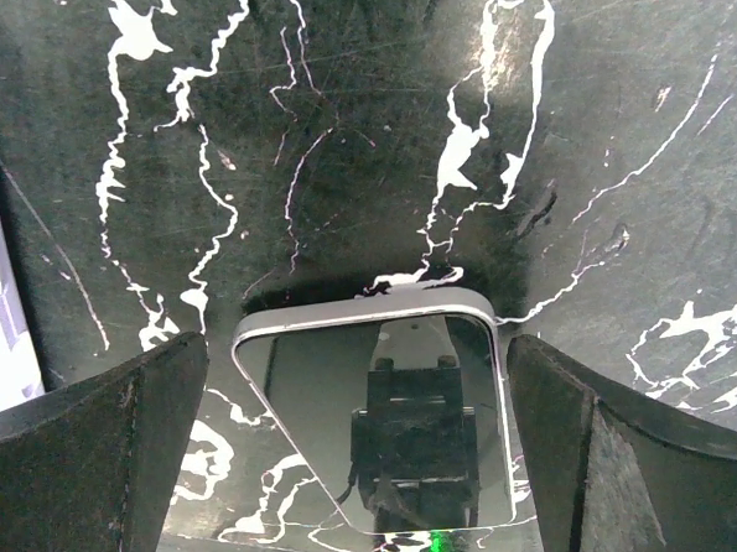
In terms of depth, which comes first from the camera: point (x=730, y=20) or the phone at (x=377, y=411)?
Point (x=730, y=20), by the look of it.
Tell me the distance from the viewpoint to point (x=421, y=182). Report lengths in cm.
Estimated at 11.8 centimeters.
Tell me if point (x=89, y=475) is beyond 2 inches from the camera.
Yes.
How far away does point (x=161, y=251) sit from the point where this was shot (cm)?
Around 13.4 centimeters.
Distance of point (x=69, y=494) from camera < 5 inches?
Yes.
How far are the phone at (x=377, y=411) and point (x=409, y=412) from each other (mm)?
Around 10 millimeters, point to point.
